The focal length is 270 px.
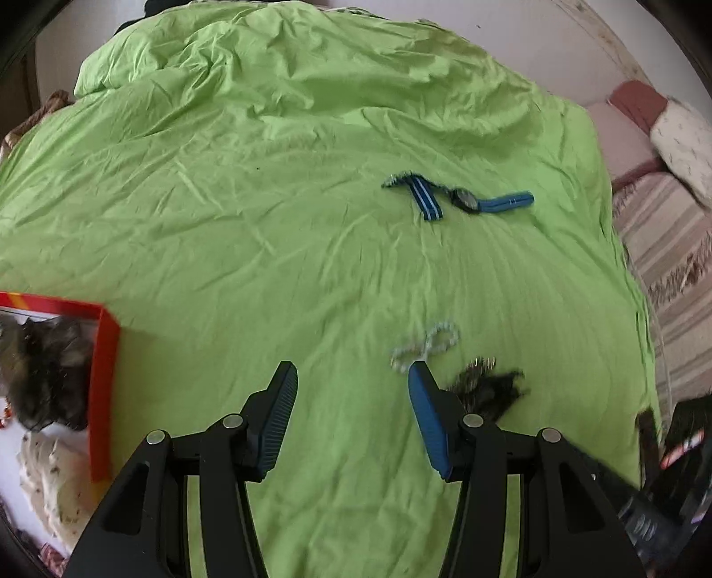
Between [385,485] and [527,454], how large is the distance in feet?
0.387

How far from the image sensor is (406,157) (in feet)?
1.032

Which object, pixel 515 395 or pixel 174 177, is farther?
pixel 174 177

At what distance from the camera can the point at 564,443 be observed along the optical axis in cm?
5.6

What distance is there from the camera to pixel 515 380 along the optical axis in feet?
0.698

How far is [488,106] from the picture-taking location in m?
0.307

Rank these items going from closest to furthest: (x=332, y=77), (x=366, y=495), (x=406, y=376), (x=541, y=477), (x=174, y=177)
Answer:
(x=541, y=477)
(x=366, y=495)
(x=406, y=376)
(x=174, y=177)
(x=332, y=77)

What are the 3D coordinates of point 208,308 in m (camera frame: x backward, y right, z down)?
(-0.171, -0.101, 0.008)

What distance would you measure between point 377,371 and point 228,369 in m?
0.100

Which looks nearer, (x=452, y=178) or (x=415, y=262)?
(x=415, y=262)

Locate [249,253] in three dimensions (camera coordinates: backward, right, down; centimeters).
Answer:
(-20.0, -8.0, -3.4)

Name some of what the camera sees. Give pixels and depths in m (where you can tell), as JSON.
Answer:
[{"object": "pale bead bracelet", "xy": [425, 347]}, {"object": "green bedsheet", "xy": [267, 200], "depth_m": 0.228}, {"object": "blue-strapped watch", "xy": [463, 200], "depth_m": 0.315}]

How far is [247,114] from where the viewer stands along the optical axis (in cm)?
28.8

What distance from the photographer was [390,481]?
149mm

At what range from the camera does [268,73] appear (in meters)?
0.263

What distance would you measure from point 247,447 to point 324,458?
96mm

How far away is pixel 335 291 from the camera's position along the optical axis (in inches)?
8.04

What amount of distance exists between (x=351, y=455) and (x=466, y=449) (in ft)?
0.344
